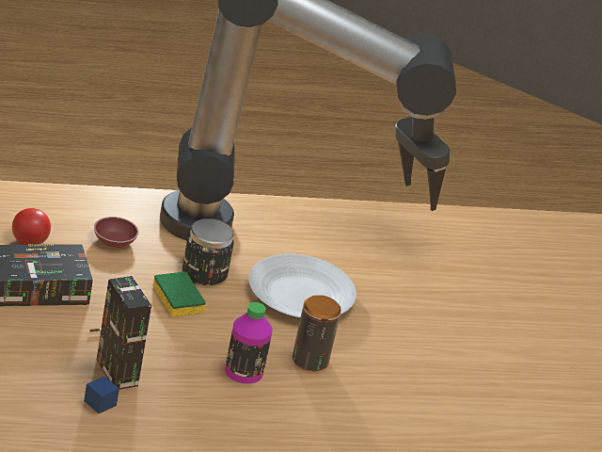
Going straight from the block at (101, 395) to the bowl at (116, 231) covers 0.53 meters.
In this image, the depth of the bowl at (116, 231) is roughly 3.58 meters.
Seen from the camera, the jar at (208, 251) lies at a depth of 3.45 meters.
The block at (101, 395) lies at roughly 3.13 meters from the camera.
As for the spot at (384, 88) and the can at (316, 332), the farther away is the spot at (384, 88).
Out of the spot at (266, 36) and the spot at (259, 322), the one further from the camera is the spot at (266, 36).
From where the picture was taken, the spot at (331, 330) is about 3.30 meters away.
